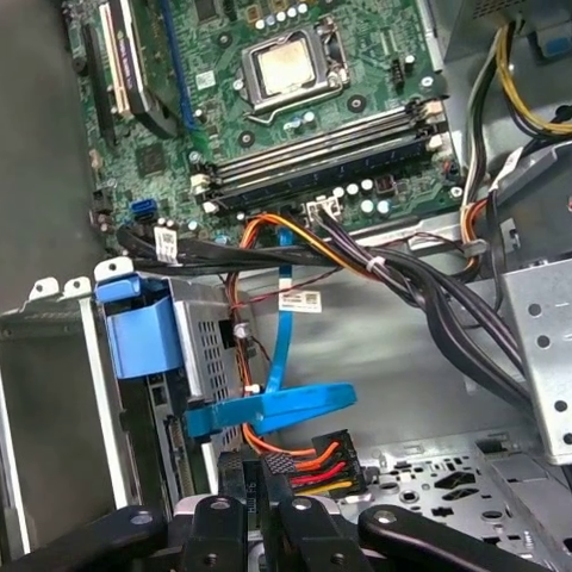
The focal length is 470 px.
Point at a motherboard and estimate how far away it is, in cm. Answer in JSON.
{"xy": [231, 110], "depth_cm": 33.3}
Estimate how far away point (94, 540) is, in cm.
9.6
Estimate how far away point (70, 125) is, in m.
0.344
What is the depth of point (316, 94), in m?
0.313
